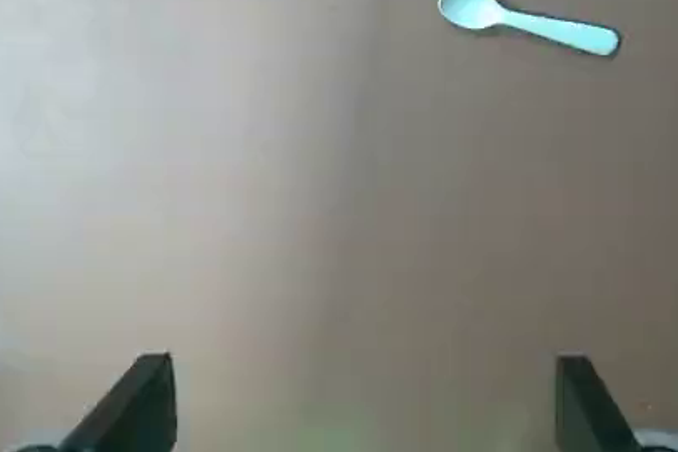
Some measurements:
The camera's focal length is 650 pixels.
Given the wrist camera frame, should the end effector be moved up or down to point directly at the pale-blue plastic spoon? Tell me briefly.
Answer:
Looks like up.
How far do I need to slide sideways to line up with the pale-blue plastic spoon? Roughly is fine. Tell me briefly.
Answer:
Should be 110 mm to the right.
